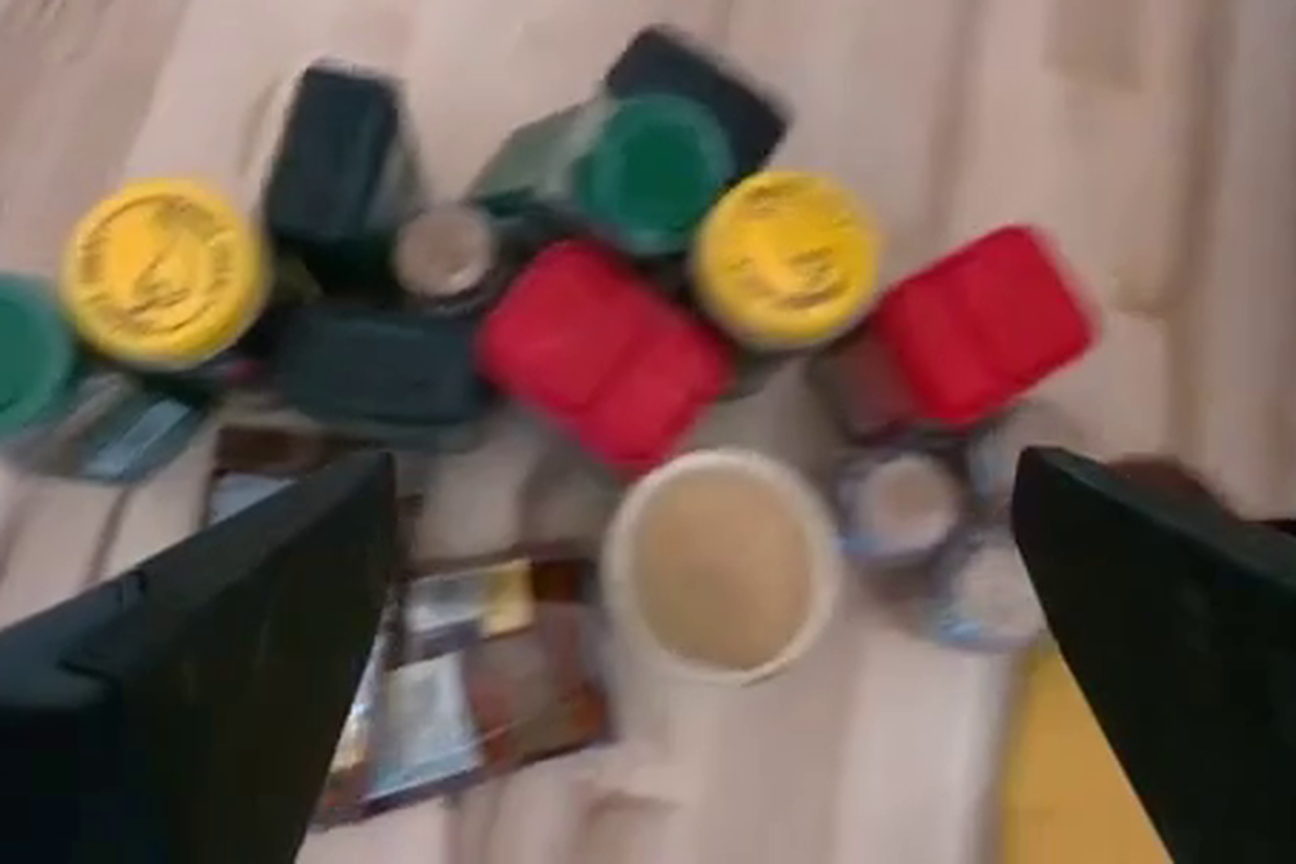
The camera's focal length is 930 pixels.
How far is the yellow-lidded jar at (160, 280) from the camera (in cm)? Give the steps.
Real size ≈ 4.9 cm
Opposite edges: (95, 346), (233, 208)
Apparent size = √((233 - 95)² + (346 - 208)²) = 195 px
Depth = focal length × real size / apparent size = 930 × 4.9 / 195 = 23.4 cm
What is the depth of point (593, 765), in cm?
32.3
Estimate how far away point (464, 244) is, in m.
0.299
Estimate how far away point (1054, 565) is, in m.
0.099
